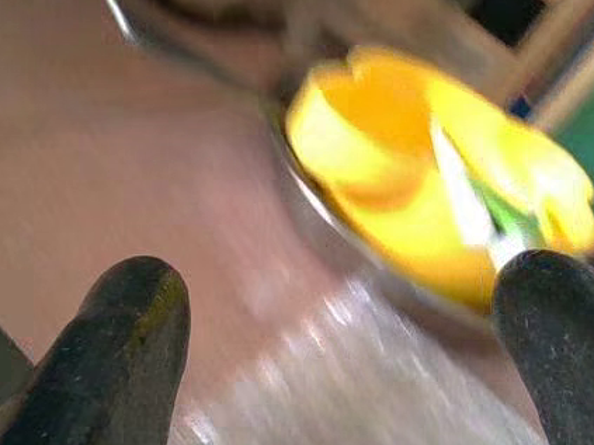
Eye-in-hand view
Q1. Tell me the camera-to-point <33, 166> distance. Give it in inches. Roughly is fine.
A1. 7

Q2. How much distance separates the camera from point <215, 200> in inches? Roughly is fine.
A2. 8

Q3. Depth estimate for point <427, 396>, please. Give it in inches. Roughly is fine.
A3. 6

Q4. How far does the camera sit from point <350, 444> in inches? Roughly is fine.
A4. 5

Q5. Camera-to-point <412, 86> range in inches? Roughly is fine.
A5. 9

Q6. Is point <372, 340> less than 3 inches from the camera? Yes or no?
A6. no

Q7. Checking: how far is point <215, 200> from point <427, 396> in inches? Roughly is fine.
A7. 4

